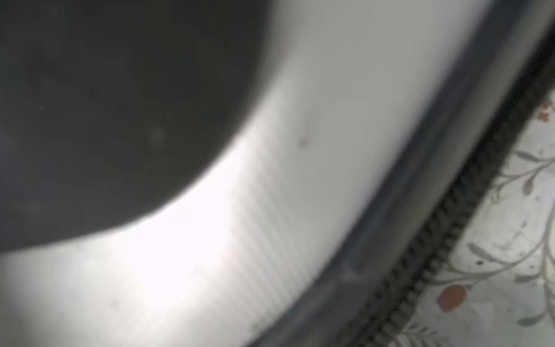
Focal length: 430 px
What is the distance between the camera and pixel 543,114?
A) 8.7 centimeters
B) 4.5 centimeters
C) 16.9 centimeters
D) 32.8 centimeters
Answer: C)
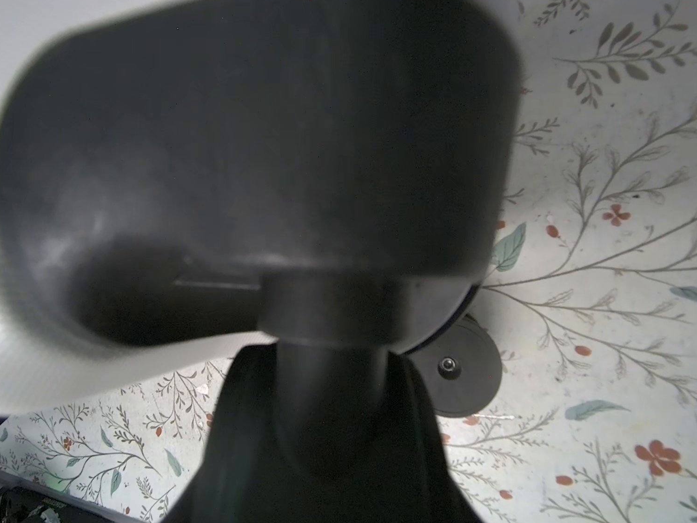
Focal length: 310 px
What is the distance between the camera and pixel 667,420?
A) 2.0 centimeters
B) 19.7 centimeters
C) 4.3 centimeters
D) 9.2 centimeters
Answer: B)
